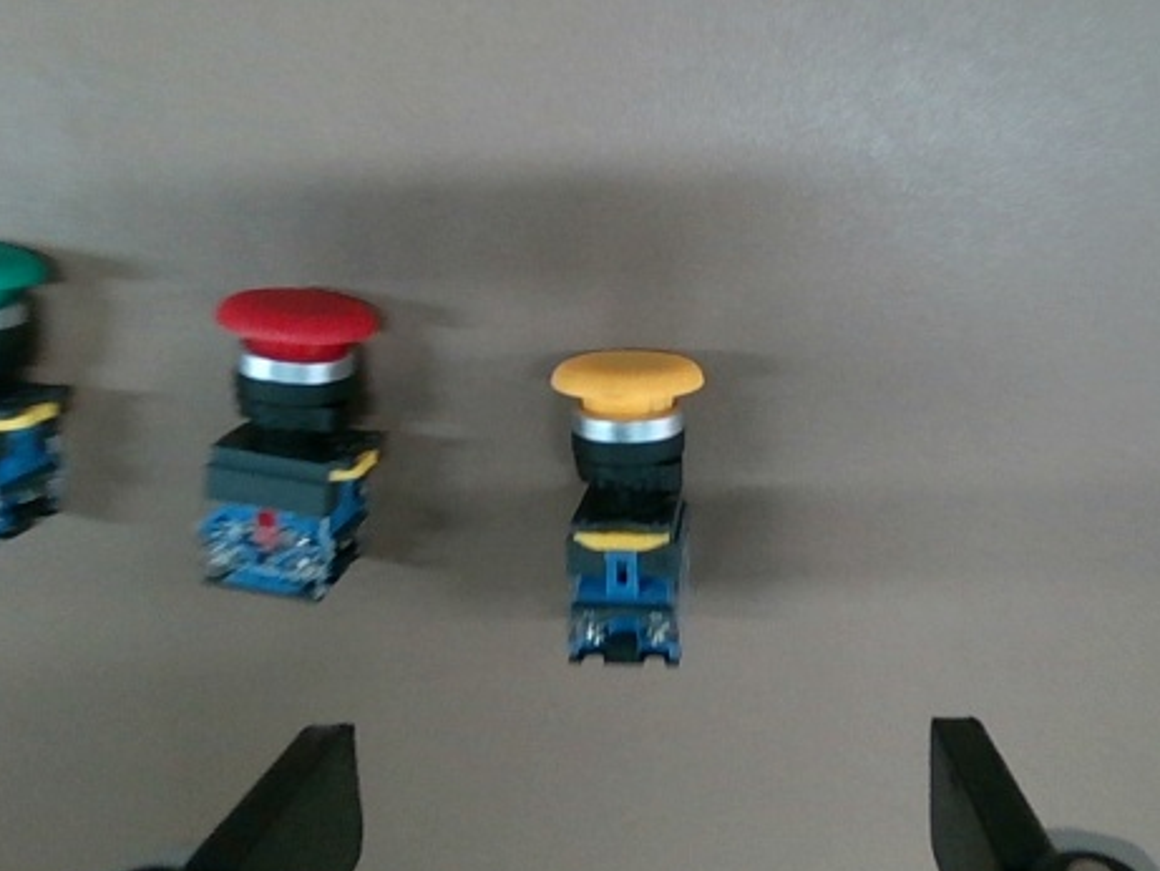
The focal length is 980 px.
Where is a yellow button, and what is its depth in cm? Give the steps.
Location: (615, 381)
Opposite edges: (552, 385), (700, 385)
Size in the image = 700 - 552 = 148 px
Real size ≈ 3.8 cm
Depth = focal length × real size / size in the image = 980 × 3.8 / 148 = 25.2 cm
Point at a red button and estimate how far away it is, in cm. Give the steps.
Location: (285, 323)
Opposite edges: (222, 324), (378, 324)
Size in the image = 378 - 222 = 156 px
Real size ≈ 3.7 cm
Depth = focal length × real size / size in the image = 980 × 3.7 / 156 = 23.2 cm
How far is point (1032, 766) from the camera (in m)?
0.299
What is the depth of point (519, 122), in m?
0.258
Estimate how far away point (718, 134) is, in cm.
25.8
